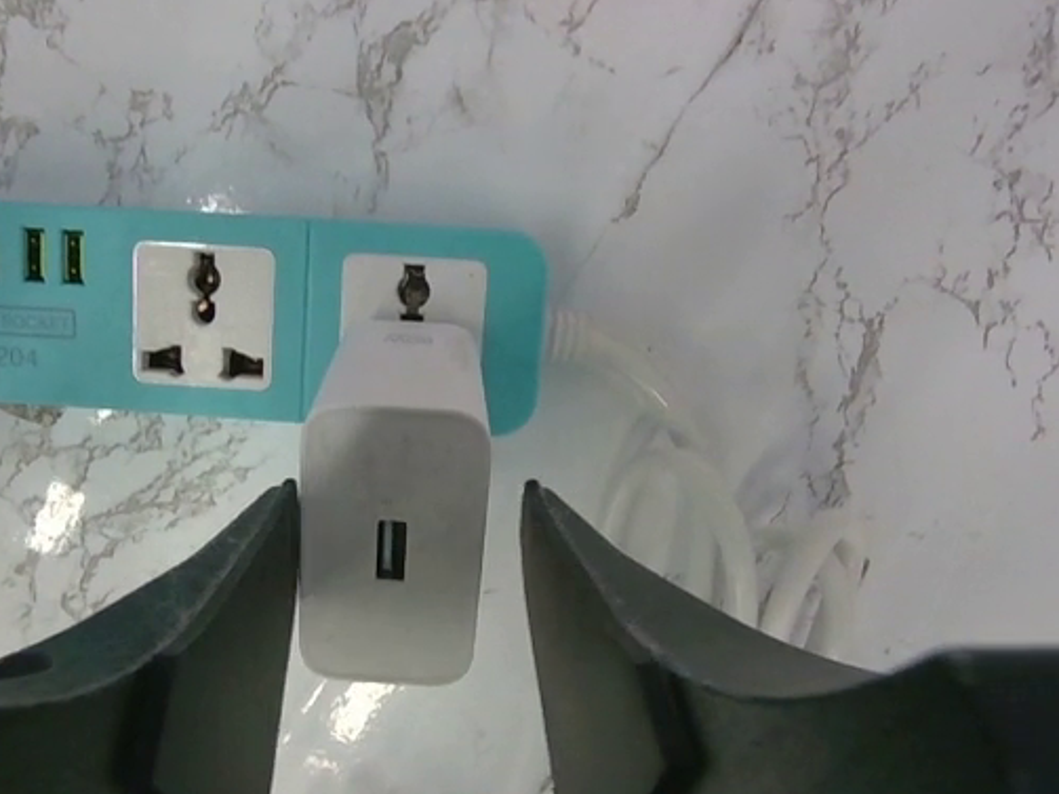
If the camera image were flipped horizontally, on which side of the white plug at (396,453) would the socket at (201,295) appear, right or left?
right
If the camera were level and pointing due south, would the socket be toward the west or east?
east
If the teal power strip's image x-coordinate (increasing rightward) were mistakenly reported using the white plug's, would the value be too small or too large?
too large
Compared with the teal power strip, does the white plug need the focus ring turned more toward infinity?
no
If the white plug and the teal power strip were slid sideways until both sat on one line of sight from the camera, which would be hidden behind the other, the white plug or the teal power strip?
the teal power strip
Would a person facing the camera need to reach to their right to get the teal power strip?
yes
